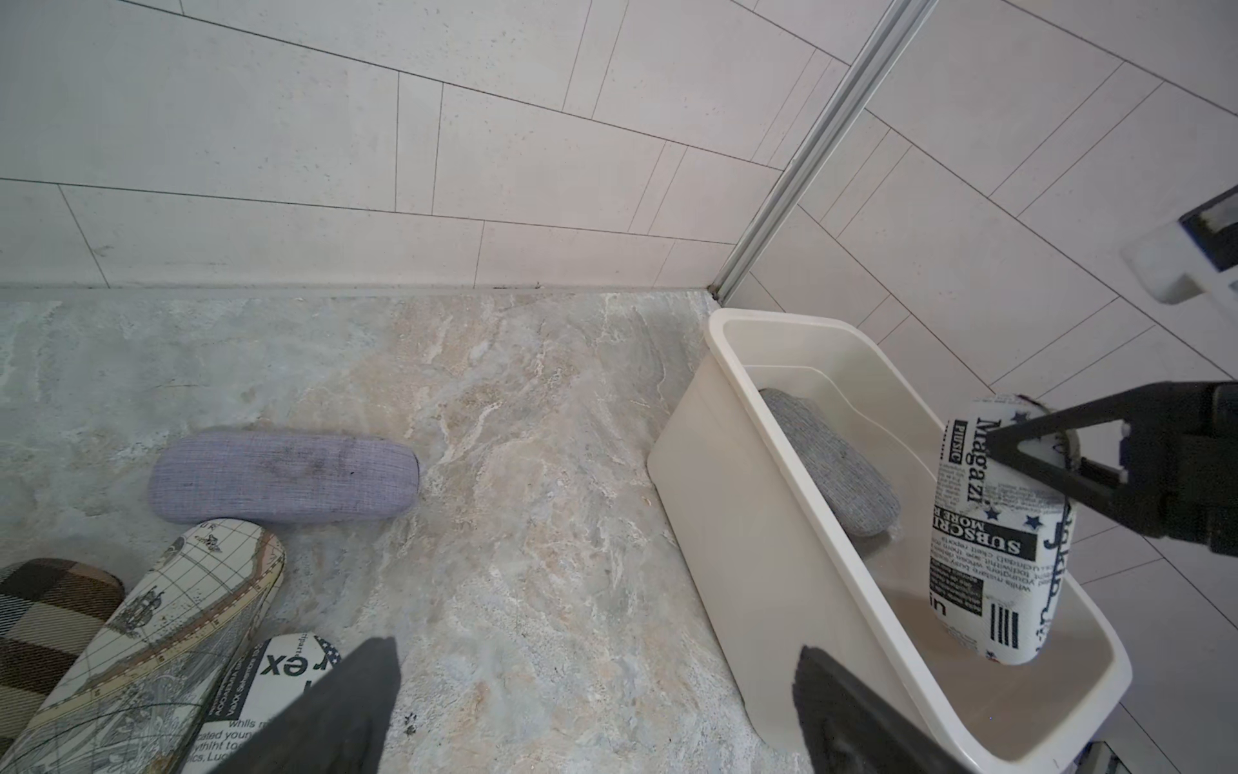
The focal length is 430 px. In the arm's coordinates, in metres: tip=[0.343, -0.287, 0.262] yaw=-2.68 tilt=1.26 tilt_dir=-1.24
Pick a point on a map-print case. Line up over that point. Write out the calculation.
Map-print case: pixel (167, 636)
Where the gripper would land: below the picture
Offset right in the picture ~ -0.162 m
Offset up in the picture ~ 0.046 m
Picture right, in the arm's axes = (cos(yaw), sin(yaw)) = (cos(-2.68), sin(-2.68)) = (-0.895, -0.445)
Picture up, in the arm's axes = (-sin(yaw), cos(yaw)) = (0.445, -0.895)
Move = offset right * picture right + offset up * picture up = -0.162 * (-0.895, -0.445) + 0.046 * (0.445, -0.895) = (0.165, 0.031) m
Target = tip + move = (0.343, -0.287) + (0.165, 0.031) = (0.508, -0.256) m
Length of the move = sqrt(0.165**2 + 0.031**2) = 0.168 m
Lined up before moving (within 0.02 m)? 0.168 >= 0.02, so no
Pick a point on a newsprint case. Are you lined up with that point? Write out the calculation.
Newsprint case: pixel (991, 557)
Where the gripper would land: below the picture
Offset right in the picture ~ 0.291 m
Offset up in the picture ~ 0.096 m
Picture right, in the arm's axes = (cos(yaw), sin(yaw)) = (cos(-2.68), sin(-2.68)) = (-0.895, -0.445)
Picture up, in the arm's axes = (-sin(yaw), cos(yaw)) = (0.445, -0.895)
Move = offset right * picture right + offset up * picture up = 0.291 * (-0.895, -0.445) + 0.096 * (0.445, -0.895) = (-0.218, -0.215) m
Target = tip + move = (0.343, -0.287) + (-0.218, -0.215) = (0.125, -0.502) m
Length of the move = sqrt((-0.218)**2 + (-0.215)**2) = 0.306 m
Lined up (within 0.02 m)? 0.306 >= 0.02, so no
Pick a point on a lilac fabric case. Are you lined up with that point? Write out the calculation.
Lilac fabric case: pixel (285, 485)
Where the gripper would land: below the picture
Offset right in the picture ~ -0.145 m
Offset up in the picture ~ 0.137 m
Picture right, in the arm's axes = (cos(yaw), sin(yaw)) = (cos(-2.68), sin(-2.68)) = (-0.895, -0.445)
Picture up, in the arm's axes = (-sin(yaw), cos(yaw)) = (0.445, -0.895)
Move = offset right * picture right + offset up * picture up = -0.145 * (-0.895, -0.445) + 0.137 * (0.445, -0.895) = (0.191, -0.058) m
Target = tip + move = (0.343, -0.287) + (0.191, -0.058) = (0.534, -0.345) m
Length of the move = sqrt(0.191**2 + (-0.058)**2) = 0.200 m
Lined up (within 0.02 m)? 0.200 >= 0.02, so no
